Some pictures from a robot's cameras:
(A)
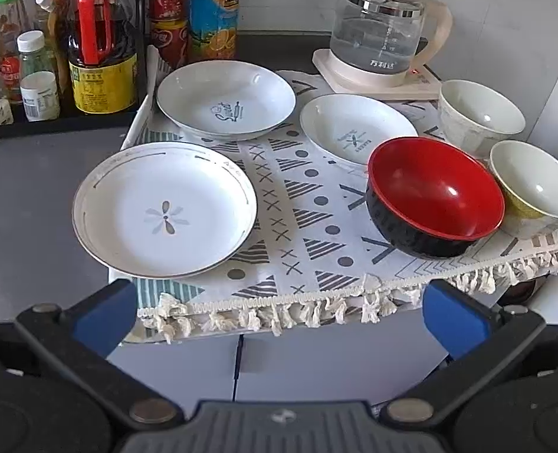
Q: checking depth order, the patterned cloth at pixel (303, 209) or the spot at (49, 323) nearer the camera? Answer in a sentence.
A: Out of the patterned cloth at pixel (303, 209) and the spot at (49, 323), closest to the camera is the spot at (49, 323).
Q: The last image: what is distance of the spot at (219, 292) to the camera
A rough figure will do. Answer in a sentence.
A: From where the picture was taken, the spot at (219, 292) is about 424 mm away.
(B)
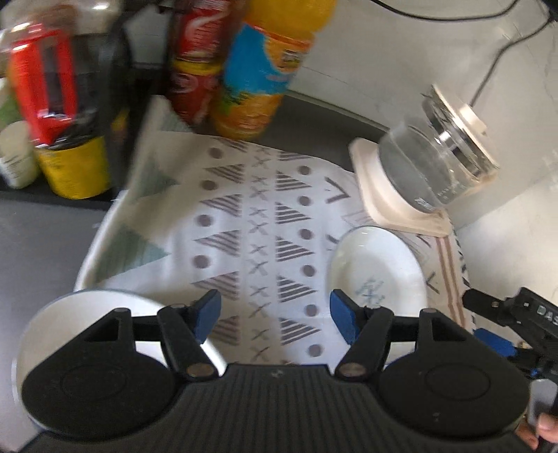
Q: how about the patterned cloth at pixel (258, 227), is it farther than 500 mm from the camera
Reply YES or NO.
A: NO
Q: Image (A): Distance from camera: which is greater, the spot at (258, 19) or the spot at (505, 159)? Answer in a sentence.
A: Of the spot at (258, 19) and the spot at (505, 159), the one farther from the camera is the spot at (258, 19).
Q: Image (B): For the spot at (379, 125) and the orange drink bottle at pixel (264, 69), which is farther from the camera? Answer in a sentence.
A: Comparing how far the spot at (379, 125) and the orange drink bottle at pixel (264, 69) are from the camera, the farther is the spot at (379, 125).
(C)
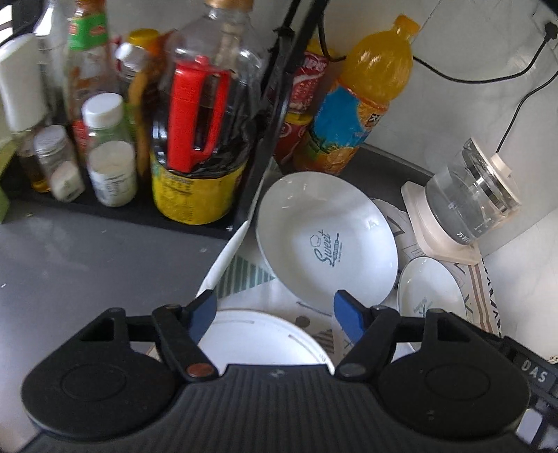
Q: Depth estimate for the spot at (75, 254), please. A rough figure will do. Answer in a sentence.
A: The distance from the camera to the spot at (75, 254) comes out to 231 mm.
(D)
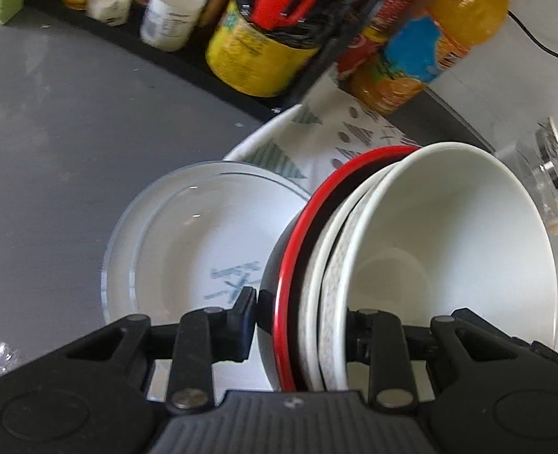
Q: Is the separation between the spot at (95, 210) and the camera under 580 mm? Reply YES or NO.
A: YES
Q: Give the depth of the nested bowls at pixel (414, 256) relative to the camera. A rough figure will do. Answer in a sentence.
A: The nested bowls at pixel (414, 256) have a depth from the camera of 194 mm.
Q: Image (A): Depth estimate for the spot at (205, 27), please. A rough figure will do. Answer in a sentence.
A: The spot at (205, 27) lies at roughly 625 mm from the camera.
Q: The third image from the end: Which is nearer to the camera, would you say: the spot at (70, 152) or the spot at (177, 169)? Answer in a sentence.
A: Out of the spot at (70, 152) and the spot at (177, 169), closest to the camera is the spot at (70, 152).
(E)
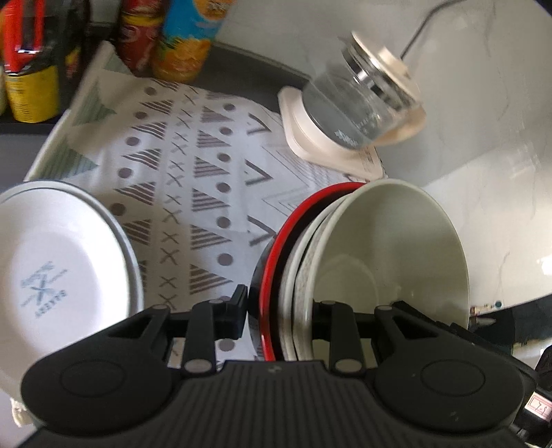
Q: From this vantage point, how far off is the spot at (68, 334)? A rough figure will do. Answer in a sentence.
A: The range from the camera to the spot at (68, 334) is 163 mm.
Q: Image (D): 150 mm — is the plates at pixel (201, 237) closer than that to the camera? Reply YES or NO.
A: NO
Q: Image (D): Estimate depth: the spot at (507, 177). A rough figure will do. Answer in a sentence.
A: Looking through the camera, the spot at (507, 177) is about 143 mm away.
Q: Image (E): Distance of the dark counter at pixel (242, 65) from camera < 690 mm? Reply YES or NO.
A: YES
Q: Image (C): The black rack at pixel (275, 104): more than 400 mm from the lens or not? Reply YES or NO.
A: NO
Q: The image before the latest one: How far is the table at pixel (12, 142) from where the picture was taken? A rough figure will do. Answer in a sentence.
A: From where the picture was taken, the table at pixel (12, 142) is about 232 mm away.
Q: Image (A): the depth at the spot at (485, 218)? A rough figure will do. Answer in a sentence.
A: The z-distance from the camera to the spot at (485, 218) is 459 mm.
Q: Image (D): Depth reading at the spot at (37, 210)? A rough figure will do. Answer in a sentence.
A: Relative to the camera, the spot at (37, 210) sits at a depth of 231 mm.
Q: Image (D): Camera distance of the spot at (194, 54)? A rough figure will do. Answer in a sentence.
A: The camera is separated from the spot at (194, 54) by 330 mm.
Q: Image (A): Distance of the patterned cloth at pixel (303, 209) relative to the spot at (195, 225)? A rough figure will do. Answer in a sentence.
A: The vector from the spot at (195, 225) to the patterned cloth at pixel (303, 209) has a length of 129 mm.
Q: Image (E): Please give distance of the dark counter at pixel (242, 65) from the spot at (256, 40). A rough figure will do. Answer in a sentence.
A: In the real scene, the dark counter at pixel (242, 65) and the spot at (256, 40) are separated by 53 mm, point to point.
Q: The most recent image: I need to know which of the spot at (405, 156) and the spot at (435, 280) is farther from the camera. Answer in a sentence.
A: Looking at the spot at (405, 156) and the spot at (435, 280), the one further back is the spot at (405, 156).
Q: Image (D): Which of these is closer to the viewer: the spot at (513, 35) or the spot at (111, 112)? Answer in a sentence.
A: Comparing the spot at (513, 35) with the spot at (111, 112), the nearer to the camera is the spot at (111, 112).
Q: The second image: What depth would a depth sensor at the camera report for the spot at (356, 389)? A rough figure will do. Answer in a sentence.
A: Relative to the camera, the spot at (356, 389) sits at a depth of 51 mm.
